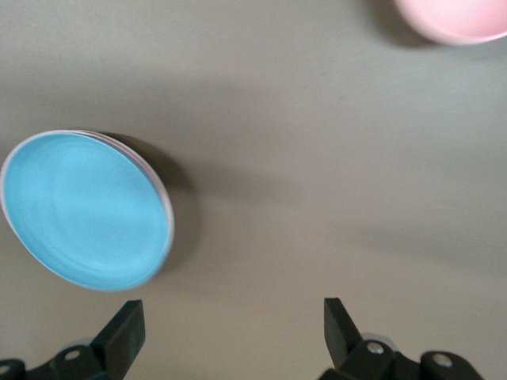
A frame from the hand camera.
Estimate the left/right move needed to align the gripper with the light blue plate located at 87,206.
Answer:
left: 19.7 centimetres
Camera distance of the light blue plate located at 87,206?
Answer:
38.0 centimetres
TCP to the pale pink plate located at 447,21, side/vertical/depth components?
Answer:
right: 17.9 centimetres, up: 19.4 centimetres and forward: 12.2 centimetres
